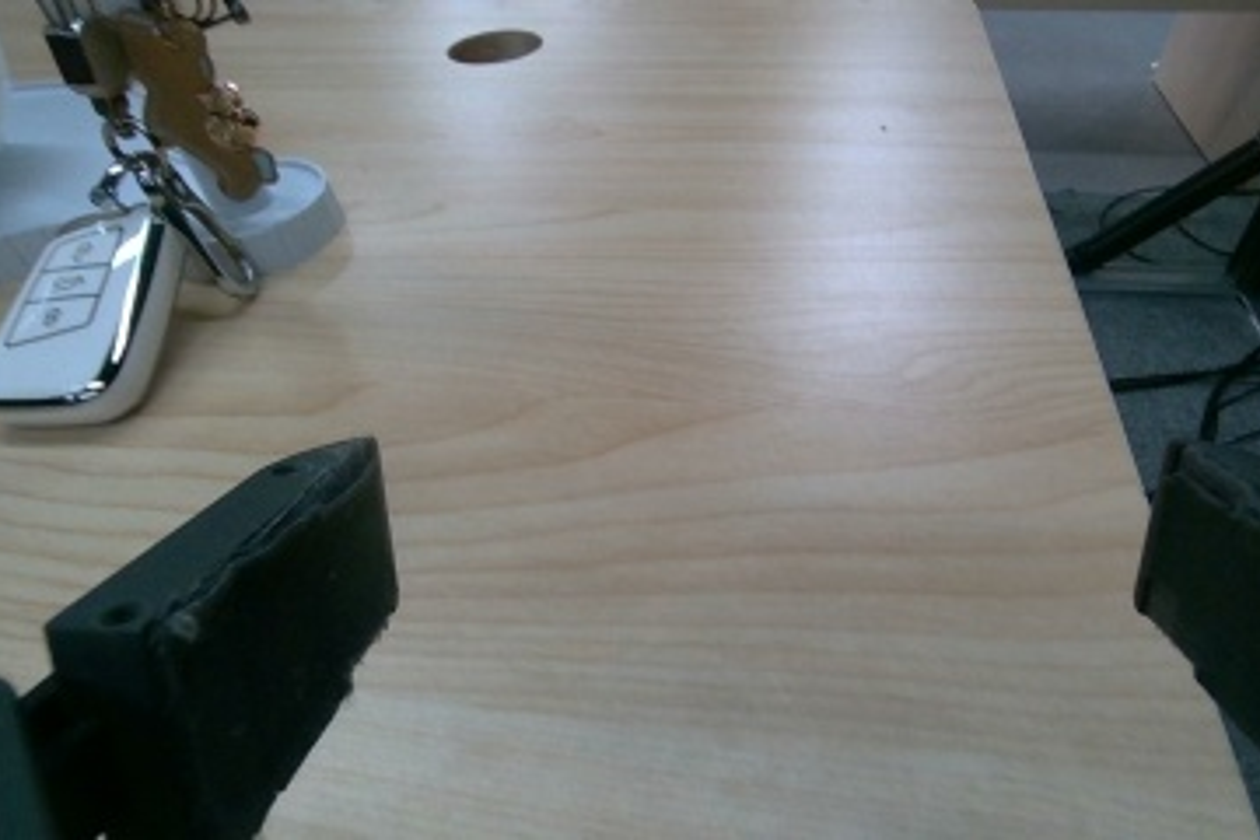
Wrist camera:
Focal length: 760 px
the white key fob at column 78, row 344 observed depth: 20 centimeters
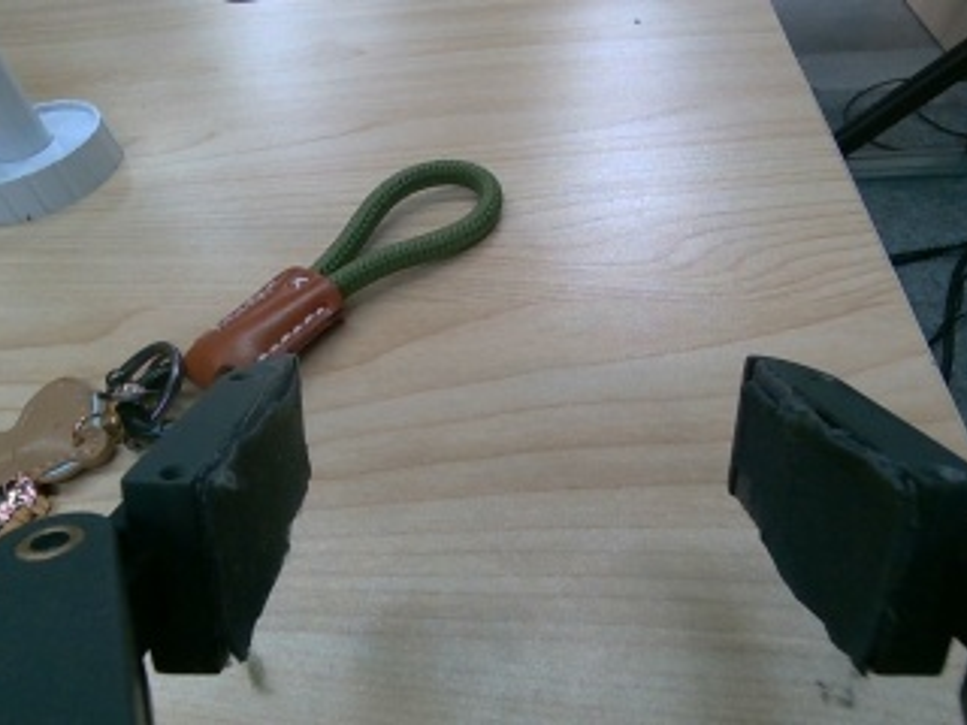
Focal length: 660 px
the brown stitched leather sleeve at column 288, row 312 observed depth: 16 centimeters
